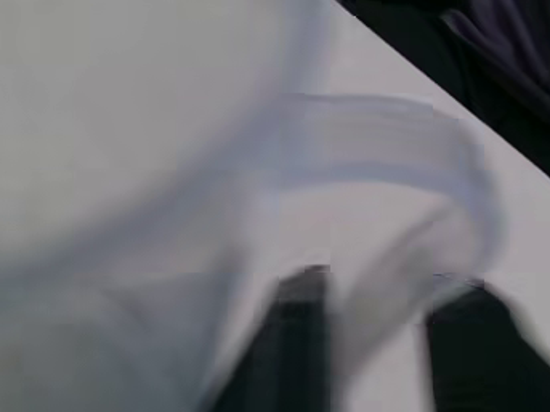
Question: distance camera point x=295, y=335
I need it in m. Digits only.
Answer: 0.076

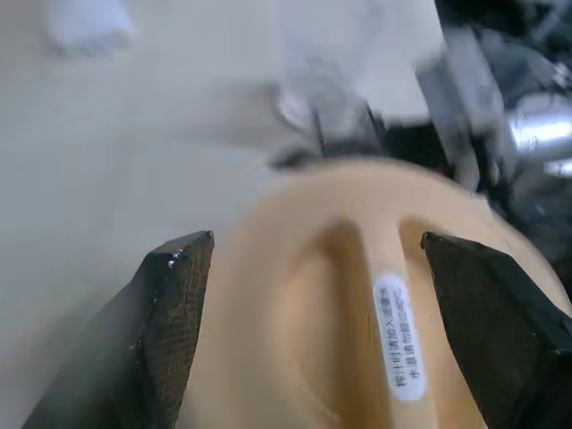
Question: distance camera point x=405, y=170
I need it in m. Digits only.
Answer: 0.141

